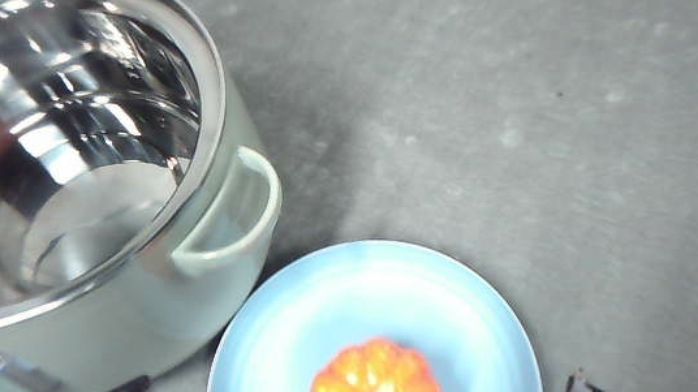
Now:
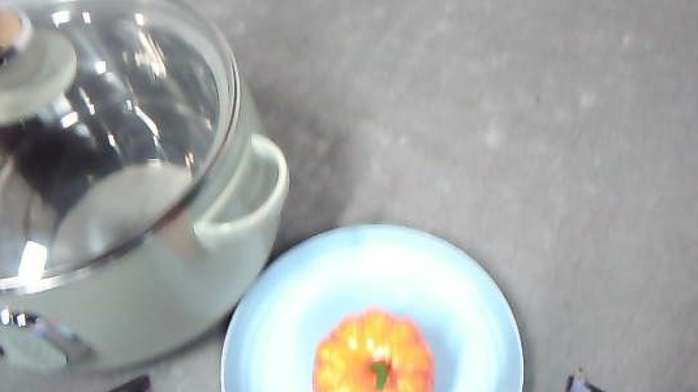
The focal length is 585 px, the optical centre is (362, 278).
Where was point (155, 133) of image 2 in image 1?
[134, 132]
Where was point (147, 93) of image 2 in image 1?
[123, 87]
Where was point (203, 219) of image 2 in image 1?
[184, 246]
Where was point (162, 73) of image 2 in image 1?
[139, 65]
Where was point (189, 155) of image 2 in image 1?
[171, 159]
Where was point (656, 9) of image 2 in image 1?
out of view
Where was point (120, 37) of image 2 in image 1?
[88, 27]
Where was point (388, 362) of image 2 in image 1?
out of view
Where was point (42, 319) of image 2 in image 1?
[2, 356]
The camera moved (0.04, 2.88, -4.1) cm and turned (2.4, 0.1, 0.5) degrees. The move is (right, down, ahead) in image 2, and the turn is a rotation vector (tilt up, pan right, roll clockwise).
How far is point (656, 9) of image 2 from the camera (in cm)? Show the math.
Same point in image 1: out of view, so can't triangulate
Depth ≈ 54.6 cm
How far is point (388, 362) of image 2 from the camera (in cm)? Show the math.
Same point in image 1: out of view, so can't triangulate
Depth ≈ 35.2 cm
